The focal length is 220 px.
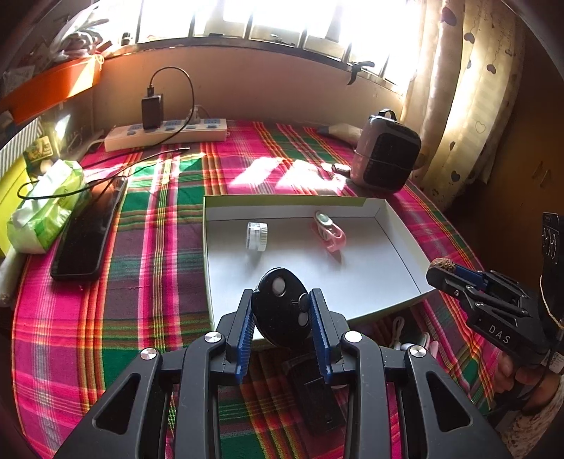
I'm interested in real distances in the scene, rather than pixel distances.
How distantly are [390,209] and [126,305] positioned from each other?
331 millimetres

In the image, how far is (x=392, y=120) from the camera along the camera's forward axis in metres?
0.28

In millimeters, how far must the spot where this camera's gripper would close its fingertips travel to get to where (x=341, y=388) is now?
100

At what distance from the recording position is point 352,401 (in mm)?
50

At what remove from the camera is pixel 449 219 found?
855 mm

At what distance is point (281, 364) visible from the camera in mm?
150

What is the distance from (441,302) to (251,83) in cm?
59.8

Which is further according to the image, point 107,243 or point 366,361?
point 107,243

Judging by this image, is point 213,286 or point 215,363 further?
point 213,286

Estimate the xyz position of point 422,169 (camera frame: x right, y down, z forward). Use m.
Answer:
(0.378, -0.188, 0.472)

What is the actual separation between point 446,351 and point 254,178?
1.151 feet

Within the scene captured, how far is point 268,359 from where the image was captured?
0.15 metres

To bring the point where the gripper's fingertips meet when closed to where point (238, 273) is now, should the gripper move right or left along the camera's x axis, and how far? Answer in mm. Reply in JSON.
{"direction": "left", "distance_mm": 40}

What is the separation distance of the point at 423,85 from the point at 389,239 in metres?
0.49

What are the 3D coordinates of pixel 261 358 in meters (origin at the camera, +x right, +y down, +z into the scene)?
(-0.016, 0.093, 0.152)

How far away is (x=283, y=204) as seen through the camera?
0.24 meters

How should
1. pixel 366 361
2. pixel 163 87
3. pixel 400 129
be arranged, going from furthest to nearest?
1. pixel 163 87
2. pixel 400 129
3. pixel 366 361

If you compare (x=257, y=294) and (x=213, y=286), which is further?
(x=213, y=286)

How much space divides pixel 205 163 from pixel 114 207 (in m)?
0.16

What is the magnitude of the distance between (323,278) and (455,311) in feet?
0.69

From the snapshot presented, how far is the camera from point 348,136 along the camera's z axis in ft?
1.64

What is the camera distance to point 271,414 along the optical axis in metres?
0.12

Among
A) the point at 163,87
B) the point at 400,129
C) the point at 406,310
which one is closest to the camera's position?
the point at 406,310

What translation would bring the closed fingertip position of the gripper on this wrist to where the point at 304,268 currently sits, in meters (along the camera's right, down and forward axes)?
(0.023, -0.006, 0.087)

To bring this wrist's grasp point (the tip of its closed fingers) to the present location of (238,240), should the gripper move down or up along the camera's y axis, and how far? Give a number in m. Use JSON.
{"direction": "up", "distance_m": 0.034}

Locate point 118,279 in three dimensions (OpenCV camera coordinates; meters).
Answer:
(-0.155, 0.037, 0.161)

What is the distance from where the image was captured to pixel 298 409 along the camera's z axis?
128 millimetres
